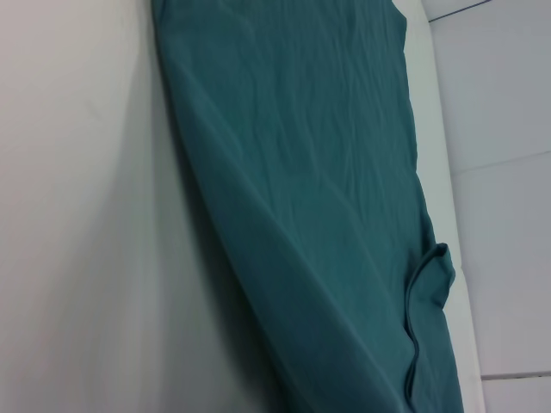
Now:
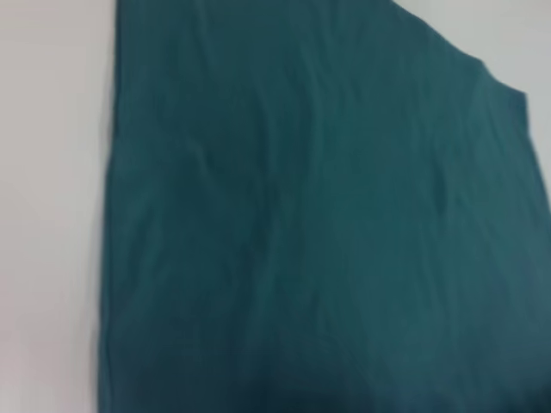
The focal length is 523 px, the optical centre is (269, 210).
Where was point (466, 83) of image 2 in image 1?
[376, 39]
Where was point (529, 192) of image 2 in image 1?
[405, 147]
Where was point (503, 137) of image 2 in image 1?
[393, 96]
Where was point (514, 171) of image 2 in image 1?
[397, 126]
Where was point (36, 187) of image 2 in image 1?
out of view
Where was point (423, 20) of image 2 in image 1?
out of view
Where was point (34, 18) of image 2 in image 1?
out of view
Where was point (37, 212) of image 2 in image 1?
out of view
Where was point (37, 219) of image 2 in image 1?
out of view
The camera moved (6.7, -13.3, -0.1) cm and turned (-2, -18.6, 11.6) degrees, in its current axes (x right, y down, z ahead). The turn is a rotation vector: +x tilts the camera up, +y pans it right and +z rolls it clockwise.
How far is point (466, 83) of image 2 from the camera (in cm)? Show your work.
Match in image 1: (376, 39)
Lens distortion: small
With the camera's turn undone = (376, 39) rotated by (2, 18.6, -11.6) degrees = (528, -43)
Parallax in y = -43 - 83 = -126 px
Pixels from centre = -43 - 210 = -253 px
Depth = (focal length * move down - pixels from centre * move ahead) / parallax = (523 * (-13.3) - (-253) * (-0.1)) / (-126) = (-6955.9 - 25.3) / (-126) = -6981.2 / (-126) = 55.4 cm
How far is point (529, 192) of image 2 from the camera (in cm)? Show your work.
Match in image 1: (405, 147)
Lens distortion: small
With the camera's turn undone = (405, 147) rotated by (2, 18.6, -11.6) degrees = (590, 68)
Parallax in y = 68 - 192 = -124 px
Pixels from centre = 68 - 210 = -142 px
Depth = (focal length * move down - pixels from centre * move ahead) / parallax = (523 * (-13.3) - (-142) * (-0.1)) / (-124) = (-6955.9 - 14.2) / (-124) = -6970.1 / (-124) = 56.2 cm
